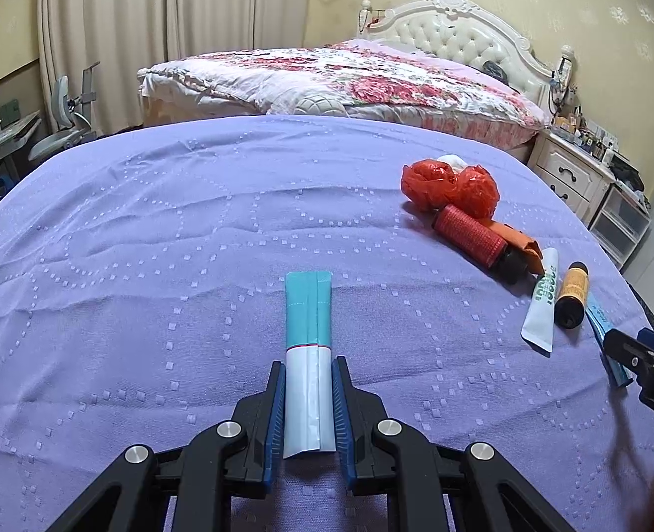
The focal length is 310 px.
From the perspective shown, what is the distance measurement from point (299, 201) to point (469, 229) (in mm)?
122

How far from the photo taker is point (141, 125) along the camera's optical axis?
6.978ft

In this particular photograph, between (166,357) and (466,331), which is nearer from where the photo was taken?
(166,357)

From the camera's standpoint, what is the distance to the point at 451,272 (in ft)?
0.59

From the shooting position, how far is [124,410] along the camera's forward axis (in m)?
0.10

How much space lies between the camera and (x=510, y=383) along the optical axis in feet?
0.42

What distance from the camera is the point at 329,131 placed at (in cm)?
34.5

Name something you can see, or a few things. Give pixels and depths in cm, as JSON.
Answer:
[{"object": "teal-and-white tube", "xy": [307, 353], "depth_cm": 12.0}, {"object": "purple-covered counter", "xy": [129, 269], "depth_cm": 15.8}]

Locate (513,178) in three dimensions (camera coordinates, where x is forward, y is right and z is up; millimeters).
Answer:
(326, 237, 116)

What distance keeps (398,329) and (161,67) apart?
1.71m

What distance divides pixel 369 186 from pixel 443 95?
783 millimetres

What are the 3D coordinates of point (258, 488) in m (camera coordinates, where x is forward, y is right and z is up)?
(0.056, -0.016, -0.052)

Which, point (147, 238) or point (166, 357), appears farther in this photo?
point (147, 238)

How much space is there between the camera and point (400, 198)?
9.48 inches

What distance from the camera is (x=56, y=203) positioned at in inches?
8.09

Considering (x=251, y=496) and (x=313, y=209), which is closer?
(x=251, y=496)

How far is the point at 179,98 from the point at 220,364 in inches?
43.62

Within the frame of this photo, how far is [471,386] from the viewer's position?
0.13 m
